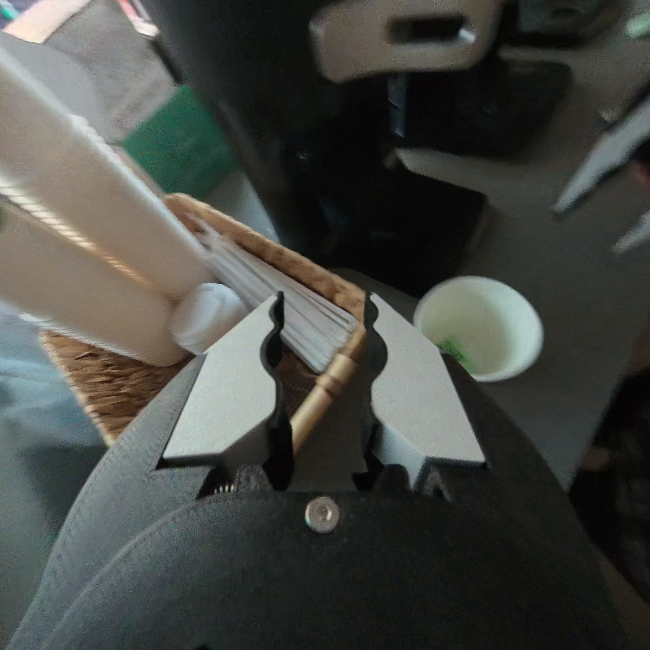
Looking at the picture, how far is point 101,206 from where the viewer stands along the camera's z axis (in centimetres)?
25.6

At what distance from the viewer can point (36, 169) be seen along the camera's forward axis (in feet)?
0.702

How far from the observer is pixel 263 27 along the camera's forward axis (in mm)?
178

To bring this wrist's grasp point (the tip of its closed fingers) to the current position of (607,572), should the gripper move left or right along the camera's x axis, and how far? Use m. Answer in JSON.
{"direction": "right", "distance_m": 0.409}

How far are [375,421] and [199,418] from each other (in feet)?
0.150

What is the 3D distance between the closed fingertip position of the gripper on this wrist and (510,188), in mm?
389

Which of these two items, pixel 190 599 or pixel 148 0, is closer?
pixel 190 599

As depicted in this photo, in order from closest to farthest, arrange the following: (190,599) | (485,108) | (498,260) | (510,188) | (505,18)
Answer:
(190,599), (498,260), (510,188), (485,108), (505,18)

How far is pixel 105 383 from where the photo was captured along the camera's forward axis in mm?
334

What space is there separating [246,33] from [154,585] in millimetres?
276

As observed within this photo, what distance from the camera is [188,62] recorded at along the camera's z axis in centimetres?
21.8

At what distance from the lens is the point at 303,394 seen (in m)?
0.324

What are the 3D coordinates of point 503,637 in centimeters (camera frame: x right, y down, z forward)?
(2.4, 4.2, 3.7)

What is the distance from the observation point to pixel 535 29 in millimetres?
461

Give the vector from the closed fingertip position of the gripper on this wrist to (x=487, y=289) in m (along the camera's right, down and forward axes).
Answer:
(0.142, -0.016, 0.088)

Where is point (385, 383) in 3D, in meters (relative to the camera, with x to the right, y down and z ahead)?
(0.018, 0.017, 0.081)

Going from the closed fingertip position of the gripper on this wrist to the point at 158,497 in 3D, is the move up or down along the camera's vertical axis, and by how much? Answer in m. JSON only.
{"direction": "down", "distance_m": 0.050}

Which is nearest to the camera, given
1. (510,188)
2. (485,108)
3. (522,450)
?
(522,450)

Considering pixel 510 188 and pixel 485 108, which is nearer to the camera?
pixel 510 188

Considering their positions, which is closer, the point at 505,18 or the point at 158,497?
the point at 158,497

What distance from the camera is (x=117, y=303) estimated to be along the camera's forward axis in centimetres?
29.0

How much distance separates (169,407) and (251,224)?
18.54 inches

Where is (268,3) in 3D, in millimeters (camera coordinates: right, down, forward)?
(-34, -197, 167)

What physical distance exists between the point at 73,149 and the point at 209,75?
0.422 feet

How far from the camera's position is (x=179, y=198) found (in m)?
0.393

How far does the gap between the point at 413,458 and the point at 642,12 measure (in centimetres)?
81.9

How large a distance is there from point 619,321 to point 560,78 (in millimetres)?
384
